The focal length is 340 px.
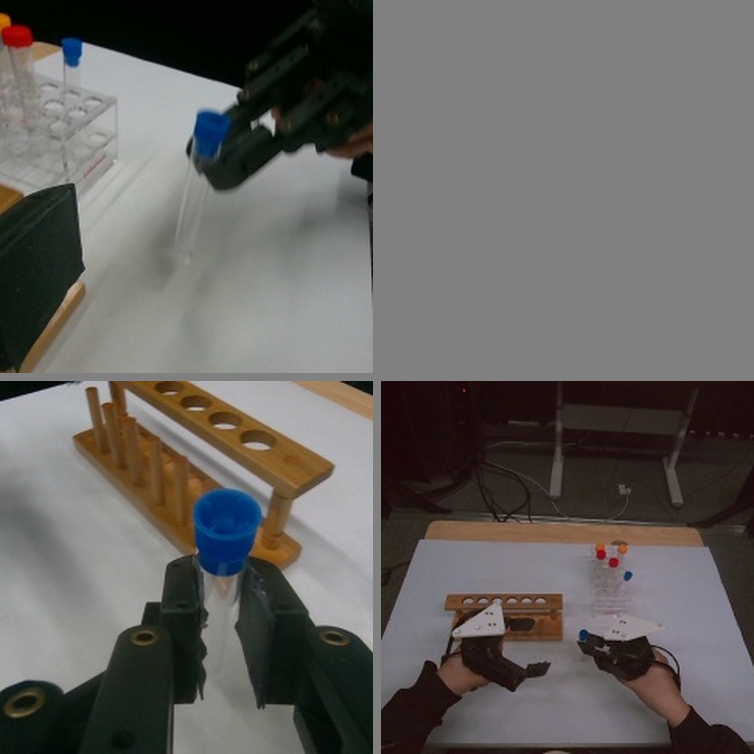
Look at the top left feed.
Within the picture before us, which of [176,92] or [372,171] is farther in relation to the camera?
[176,92]

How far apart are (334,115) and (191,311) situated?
0.16 meters

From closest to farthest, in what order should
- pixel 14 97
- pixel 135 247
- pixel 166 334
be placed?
pixel 166 334 < pixel 135 247 < pixel 14 97

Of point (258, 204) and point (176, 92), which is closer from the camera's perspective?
point (258, 204)

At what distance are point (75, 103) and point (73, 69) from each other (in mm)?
29

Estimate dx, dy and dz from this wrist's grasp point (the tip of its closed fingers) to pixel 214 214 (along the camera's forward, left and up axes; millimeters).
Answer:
(207, -12, -20)

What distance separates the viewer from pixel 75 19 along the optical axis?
1.29 m

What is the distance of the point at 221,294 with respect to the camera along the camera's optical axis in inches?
10.07

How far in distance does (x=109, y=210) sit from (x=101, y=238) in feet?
0.11

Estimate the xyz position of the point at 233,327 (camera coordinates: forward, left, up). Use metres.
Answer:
(0.237, -0.034, -0.100)

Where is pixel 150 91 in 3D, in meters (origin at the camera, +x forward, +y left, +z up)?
(0.499, 0.053, 0.140)

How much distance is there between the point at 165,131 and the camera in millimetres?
422

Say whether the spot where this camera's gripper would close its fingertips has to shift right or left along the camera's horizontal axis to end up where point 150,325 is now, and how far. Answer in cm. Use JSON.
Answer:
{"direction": "left", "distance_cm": 4.0}

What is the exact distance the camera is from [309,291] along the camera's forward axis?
0.27m

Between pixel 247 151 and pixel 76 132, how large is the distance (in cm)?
18.5

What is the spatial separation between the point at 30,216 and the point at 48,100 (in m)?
0.27

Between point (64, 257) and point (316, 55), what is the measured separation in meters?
0.18

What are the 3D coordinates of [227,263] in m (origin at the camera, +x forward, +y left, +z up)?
(0.278, -0.034, -0.064)

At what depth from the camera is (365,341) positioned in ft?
0.78

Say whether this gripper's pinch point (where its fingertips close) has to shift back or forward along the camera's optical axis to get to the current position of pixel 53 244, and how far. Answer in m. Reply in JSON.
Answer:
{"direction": "back", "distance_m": 0.036}

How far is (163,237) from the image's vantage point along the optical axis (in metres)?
0.29

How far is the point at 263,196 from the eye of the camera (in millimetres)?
347

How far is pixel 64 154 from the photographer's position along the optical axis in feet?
0.89

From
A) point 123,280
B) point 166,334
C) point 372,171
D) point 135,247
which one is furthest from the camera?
point 372,171

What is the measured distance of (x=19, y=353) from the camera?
66 millimetres

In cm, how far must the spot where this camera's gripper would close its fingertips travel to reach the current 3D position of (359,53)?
12.2
